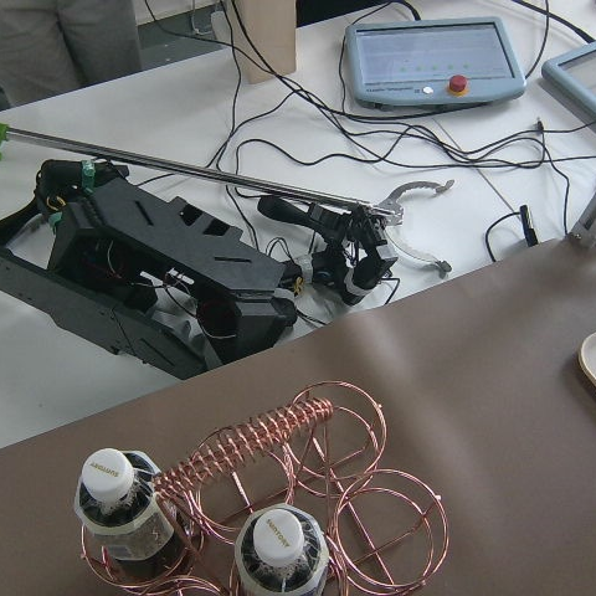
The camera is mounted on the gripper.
(1) the white cap at (107, 472), width
[A] 3.0 cm [B] 4.7 cm [C] 7.2 cm
Solution: A
(2) The white cap at (107, 472) — depth?
[A] 36.5 cm [B] 23.3 cm
Solution: A
